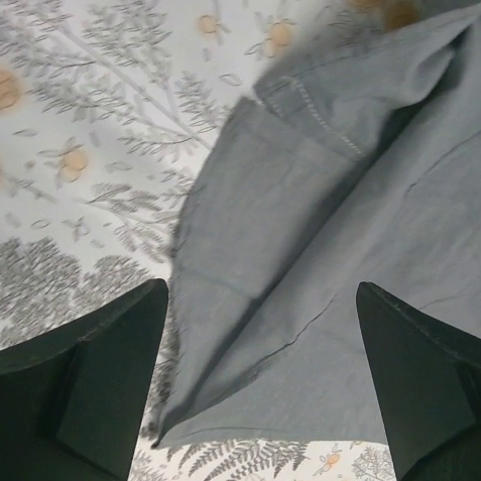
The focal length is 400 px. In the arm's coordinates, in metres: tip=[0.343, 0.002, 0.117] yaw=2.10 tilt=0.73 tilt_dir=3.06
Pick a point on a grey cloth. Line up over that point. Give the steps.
Grey cloth: pixel (373, 229)
Going straight down, the gripper lands at: (187, 228)
Gap right in the image ≈ 0.118 m
Gap up in the image ≈ -0.008 m
Image right, in the arm's axes = (cos(yaw), sin(yaw)) = (cos(2.10), sin(2.10)) = (-0.505, 0.863)
Image up, in the arm's axes = (-sin(yaw), cos(yaw)) = (-0.863, -0.505)
Move = gap right × image right + gap up × image up = 0.118 × (-0.505, 0.863) + (-0.008) × (-0.863, -0.505) = (-0.053, 0.106) m
Goal = tip + move = (0.343, 0.002) + (-0.053, 0.106) = (0.290, 0.108) m
Distance to move = √((-0.053)² + 0.106²) = 0.119 m
Lined up to begin with (within 0.02 m)? 0.119 ≥ 0.02, so no
